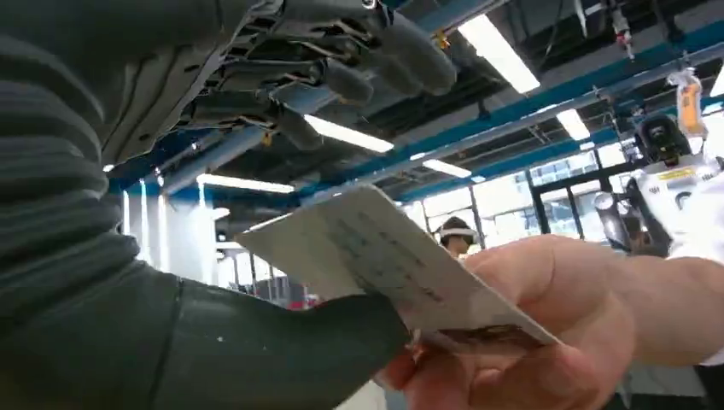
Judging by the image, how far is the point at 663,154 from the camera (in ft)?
5.139

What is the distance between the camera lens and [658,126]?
1.589 m

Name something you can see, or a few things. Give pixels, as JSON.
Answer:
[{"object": "card", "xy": [385, 256]}]
